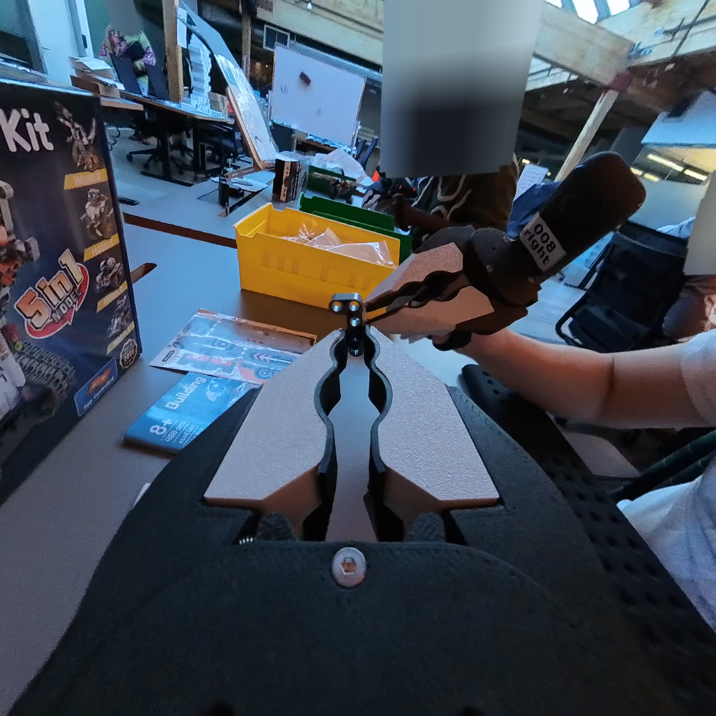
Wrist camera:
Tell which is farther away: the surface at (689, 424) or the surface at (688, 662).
surface at (689, 424)
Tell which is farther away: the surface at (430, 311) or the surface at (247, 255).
surface at (247, 255)
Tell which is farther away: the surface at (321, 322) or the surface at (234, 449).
surface at (321, 322)
